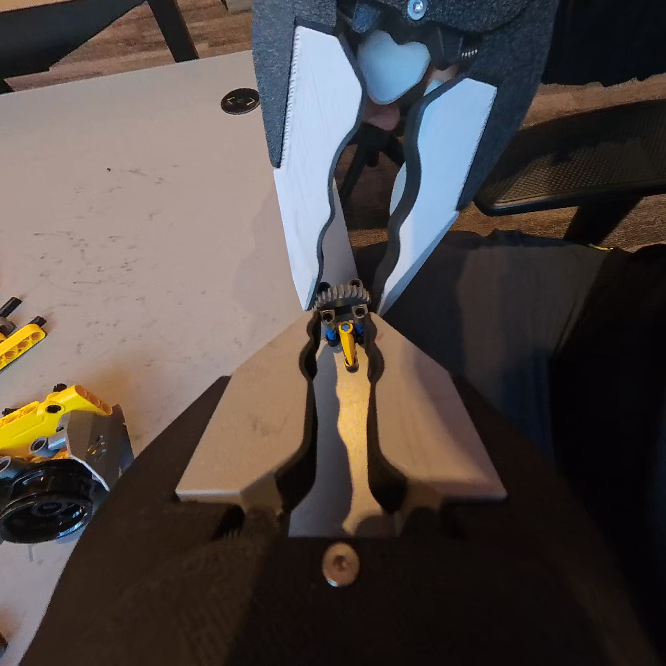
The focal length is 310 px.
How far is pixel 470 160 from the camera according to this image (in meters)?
0.120

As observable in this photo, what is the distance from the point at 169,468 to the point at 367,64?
0.499 ft

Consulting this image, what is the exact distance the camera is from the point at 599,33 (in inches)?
7.71

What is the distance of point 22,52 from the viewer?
0.323m

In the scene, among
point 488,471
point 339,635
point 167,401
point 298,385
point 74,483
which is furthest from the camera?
point 167,401

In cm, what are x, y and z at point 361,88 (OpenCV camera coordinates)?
(1.0, -8.2, 11.0)

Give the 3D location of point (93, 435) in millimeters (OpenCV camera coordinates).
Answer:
(-110, 48, 148)

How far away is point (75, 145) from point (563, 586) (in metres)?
0.389

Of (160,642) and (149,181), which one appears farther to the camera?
(149,181)

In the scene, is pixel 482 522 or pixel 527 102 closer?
pixel 482 522

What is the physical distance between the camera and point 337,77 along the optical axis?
0.355 ft

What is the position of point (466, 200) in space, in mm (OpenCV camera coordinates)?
(54, -53, 127)

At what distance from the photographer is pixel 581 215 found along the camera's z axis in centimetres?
35.0

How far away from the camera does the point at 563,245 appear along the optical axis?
302mm

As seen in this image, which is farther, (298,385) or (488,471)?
(298,385)

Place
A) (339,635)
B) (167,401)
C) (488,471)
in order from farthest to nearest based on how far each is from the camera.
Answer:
(167,401), (488,471), (339,635)

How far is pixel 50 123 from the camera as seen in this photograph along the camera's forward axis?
11.46 inches

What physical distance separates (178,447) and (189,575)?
0.031 m

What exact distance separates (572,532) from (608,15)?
0.285m

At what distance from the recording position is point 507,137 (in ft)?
0.382

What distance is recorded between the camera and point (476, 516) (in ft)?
0.190

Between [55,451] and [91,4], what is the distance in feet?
1.230

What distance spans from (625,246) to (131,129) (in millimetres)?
1268
